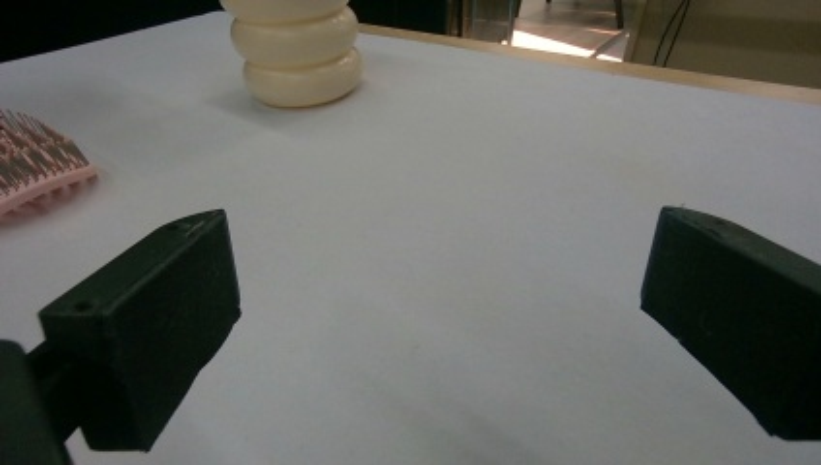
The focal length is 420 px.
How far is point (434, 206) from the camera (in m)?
0.236
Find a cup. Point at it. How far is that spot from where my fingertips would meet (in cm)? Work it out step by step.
Where the fingertips would meet: at (443, 256), depth ≈ 11.2 cm
Cup: at (295, 59), depth ≈ 32.2 cm
Ahead = object depth − fingertip depth = 32.2 − 11.2 = 21.0 cm
Right of the fingertips ≈ -9.7 cm
Down from the fingertips ≈ -13.9 cm
Straight-line distance = √(ahead² + right² + down²) = √(21.0² + (-9.7)² + (-13.9)²) = 27.0 cm
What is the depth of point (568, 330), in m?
0.166
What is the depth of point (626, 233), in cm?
20.7
